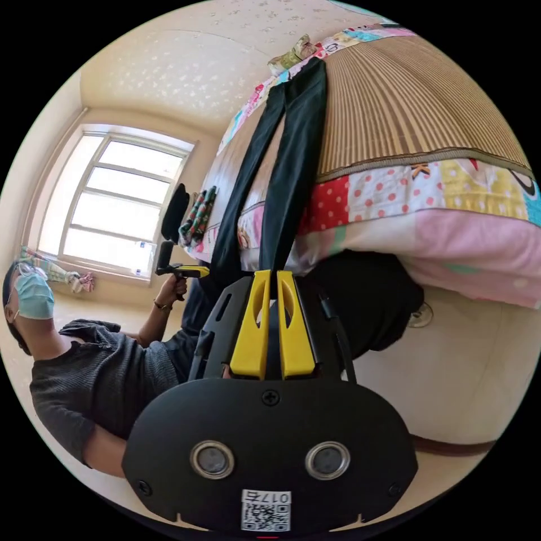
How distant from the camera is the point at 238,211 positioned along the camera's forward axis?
502mm

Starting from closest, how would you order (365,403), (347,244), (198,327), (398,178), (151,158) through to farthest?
(365,403)
(398,178)
(347,244)
(198,327)
(151,158)

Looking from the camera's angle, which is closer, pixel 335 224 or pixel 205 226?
pixel 335 224

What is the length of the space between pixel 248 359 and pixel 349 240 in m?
0.21

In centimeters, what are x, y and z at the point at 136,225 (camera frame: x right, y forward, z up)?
(-184.2, 164.0, 69.8)

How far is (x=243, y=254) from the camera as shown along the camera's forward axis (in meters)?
0.52

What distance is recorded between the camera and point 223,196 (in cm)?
71.3

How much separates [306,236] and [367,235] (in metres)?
0.11

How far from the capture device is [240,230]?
0.47 m

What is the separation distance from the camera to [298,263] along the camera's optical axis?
31.8 centimetres

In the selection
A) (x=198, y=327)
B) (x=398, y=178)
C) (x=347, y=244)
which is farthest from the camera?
(x=198, y=327)

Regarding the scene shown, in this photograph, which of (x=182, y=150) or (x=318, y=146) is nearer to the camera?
(x=318, y=146)

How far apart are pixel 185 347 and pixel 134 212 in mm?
2240

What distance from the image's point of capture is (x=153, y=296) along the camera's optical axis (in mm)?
1797

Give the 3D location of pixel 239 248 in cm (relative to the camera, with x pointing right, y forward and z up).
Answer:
(-10.5, 52.0, 9.2)

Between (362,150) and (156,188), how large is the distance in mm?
2564

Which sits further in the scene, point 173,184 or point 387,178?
point 173,184

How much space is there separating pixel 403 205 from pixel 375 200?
39 millimetres

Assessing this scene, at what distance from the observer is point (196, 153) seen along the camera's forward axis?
1.76 meters

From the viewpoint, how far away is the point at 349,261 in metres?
0.22

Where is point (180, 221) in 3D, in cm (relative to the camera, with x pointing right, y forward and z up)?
(-72.0, 109.9, 43.3)

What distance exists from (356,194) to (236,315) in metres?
0.22

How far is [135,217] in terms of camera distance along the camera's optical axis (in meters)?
1.61
